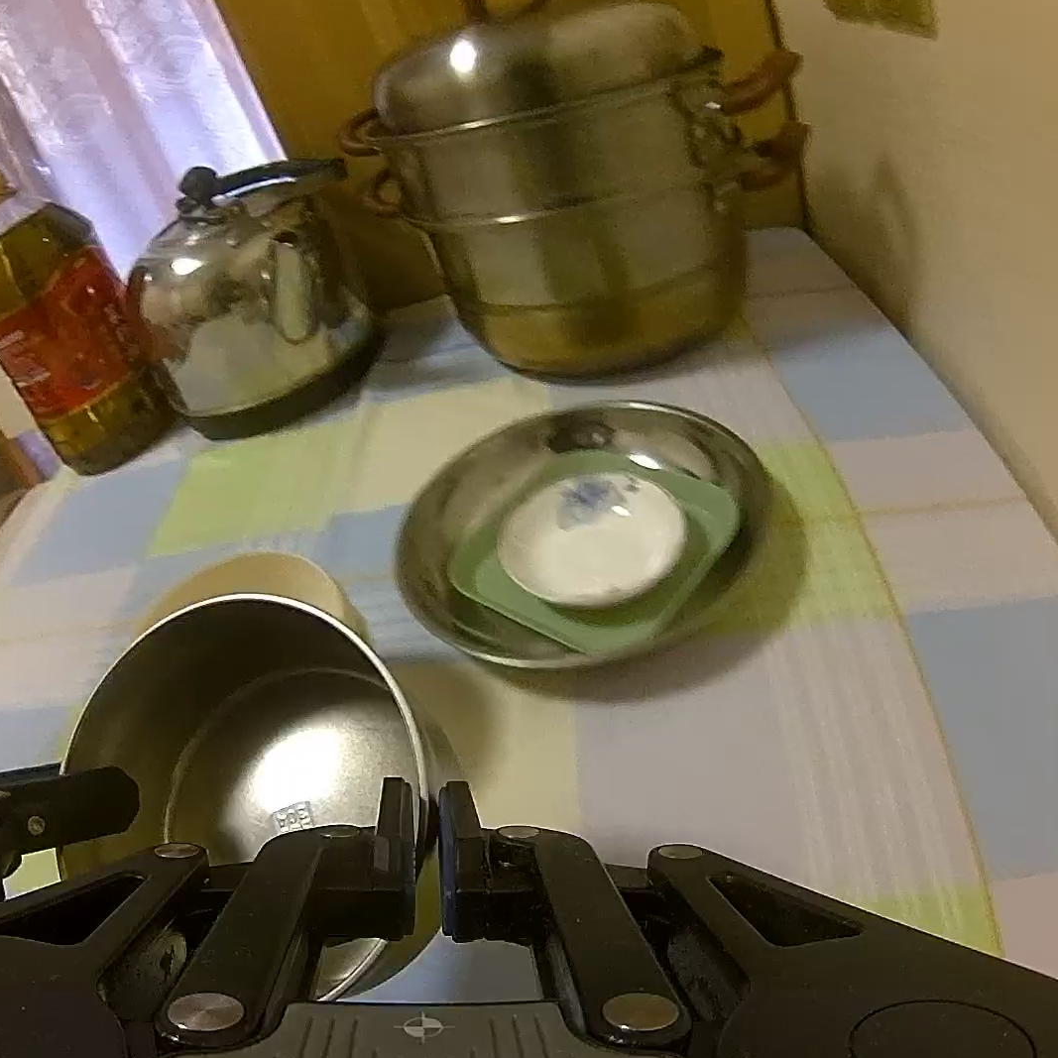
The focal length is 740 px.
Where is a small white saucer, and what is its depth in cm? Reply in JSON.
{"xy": [593, 540], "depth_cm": 42.5}
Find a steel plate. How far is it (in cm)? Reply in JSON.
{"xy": [713, 454], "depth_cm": 40.6}
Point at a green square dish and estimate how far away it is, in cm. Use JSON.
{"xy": [707, 530], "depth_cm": 39.4}
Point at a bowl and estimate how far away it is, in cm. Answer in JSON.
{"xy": [266, 729], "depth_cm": 20.7}
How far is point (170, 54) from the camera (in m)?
1.203
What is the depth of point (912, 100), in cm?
32.2
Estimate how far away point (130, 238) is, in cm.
154.4
